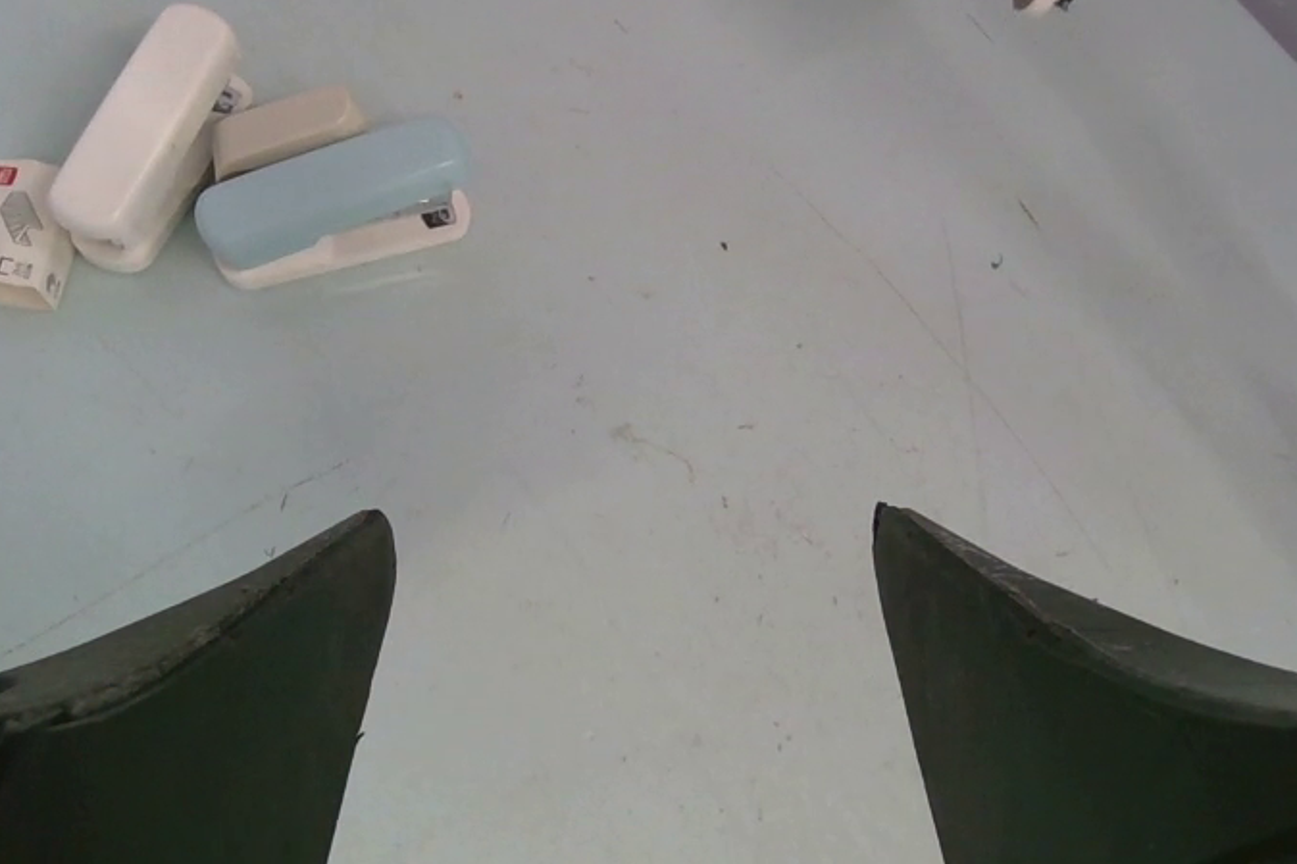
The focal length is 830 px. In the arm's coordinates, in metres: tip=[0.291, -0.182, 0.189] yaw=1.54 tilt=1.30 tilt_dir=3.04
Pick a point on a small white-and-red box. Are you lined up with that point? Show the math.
Small white-and-red box: at (8, 239)
Going straight down, the gripper lands at: (524, 663)
Offset right in the picture: about -0.200 m
Offset up in the picture: about 0.143 m
Picture right, in the arm's axes = (cos(yaw), sin(yaw)) = (cos(1.54), sin(1.54)) = (0.031, 1.000)
Picture up, in the arm's axes = (-sin(yaw), cos(yaw)) = (-1.000, 0.031)
Move = offset right * picture right + offset up * picture up = -0.200 * (0.031, 1.000) + 0.143 * (-1.000, 0.031) = (-0.149, -0.196) m
Goal = tip + move = (0.291, -0.182) + (-0.149, -0.196) = (0.142, -0.378) m
Distance to move = sqrt((-0.149)^2 + (-0.196)^2) = 0.246 m
Lined up (within 0.02 m)? 0.246 >= 0.02, so no
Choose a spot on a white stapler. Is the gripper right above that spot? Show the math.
White stapler: at (149, 137)
Going straight down, the gripper lands at: (524, 663)
Offset right in the picture: about -0.155 m
Offset up in the picture: about 0.180 m
Picture right, in the arm's axes = (cos(yaw), sin(yaw)) = (cos(1.54), sin(1.54)) = (0.031, 1.000)
Picture up, in the arm's axes = (-sin(yaw), cos(yaw)) = (-1.000, 0.031)
Move = offset right * picture right + offset up * picture up = -0.155 * (0.031, 1.000) + 0.180 * (-1.000, 0.031) = (-0.185, -0.149) m
Goal = tip + move = (0.291, -0.182) + (-0.185, -0.149) = (0.106, -0.331) m
Distance to move = sqrt((-0.185)^2 + (-0.149)^2) = 0.238 m
Lined up (within 0.02 m)? 0.238 >= 0.02, so no
